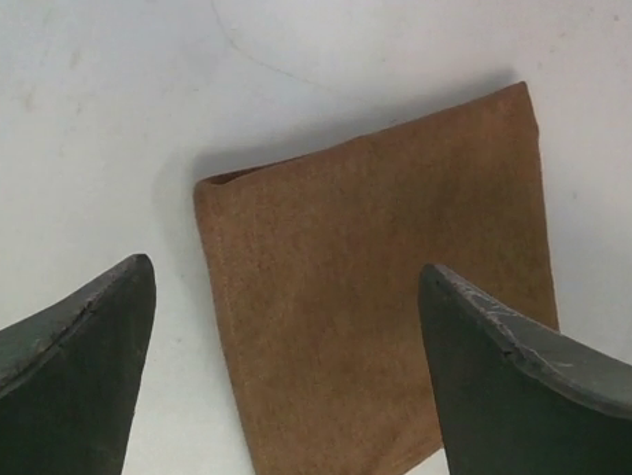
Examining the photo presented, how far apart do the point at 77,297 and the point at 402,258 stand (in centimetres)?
28.3

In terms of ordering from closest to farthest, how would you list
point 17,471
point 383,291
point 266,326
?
point 17,471 → point 266,326 → point 383,291

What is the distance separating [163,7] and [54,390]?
0.24 metres

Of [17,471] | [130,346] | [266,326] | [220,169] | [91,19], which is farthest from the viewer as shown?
[266,326]

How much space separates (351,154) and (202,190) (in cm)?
9.1

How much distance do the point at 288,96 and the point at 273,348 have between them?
146 millimetres

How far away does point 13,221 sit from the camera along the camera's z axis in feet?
0.89

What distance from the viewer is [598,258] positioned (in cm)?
48.3

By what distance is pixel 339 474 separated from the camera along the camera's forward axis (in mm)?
391

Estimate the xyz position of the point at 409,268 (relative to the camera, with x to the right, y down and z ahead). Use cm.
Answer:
(5.9, 1.9, 38.3)

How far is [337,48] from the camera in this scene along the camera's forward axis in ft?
1.10

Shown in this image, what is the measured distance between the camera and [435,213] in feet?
1.26

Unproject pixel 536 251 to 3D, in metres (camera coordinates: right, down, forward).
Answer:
(0.161, 0.010, 0.438)

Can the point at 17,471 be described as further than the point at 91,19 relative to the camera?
No

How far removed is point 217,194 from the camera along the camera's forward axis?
306 mm

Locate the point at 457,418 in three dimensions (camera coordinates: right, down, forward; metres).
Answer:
(0.027, 0.035, 0.118)

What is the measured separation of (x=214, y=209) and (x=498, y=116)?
0.20 metres

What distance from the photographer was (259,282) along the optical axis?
0.33 meters

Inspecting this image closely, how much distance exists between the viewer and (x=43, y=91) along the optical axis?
0.27m

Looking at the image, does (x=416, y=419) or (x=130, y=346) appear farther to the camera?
(x=416, y=419)

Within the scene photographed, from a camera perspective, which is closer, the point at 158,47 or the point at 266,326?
the point at 158,47

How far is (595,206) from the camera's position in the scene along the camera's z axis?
0.47 metres

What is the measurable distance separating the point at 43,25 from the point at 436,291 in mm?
229
